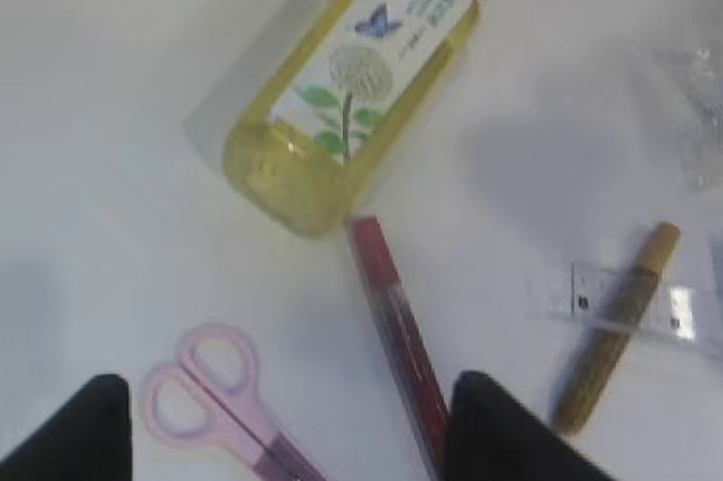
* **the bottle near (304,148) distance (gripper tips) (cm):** 19
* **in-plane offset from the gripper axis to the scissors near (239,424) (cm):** 2 left and 12 down
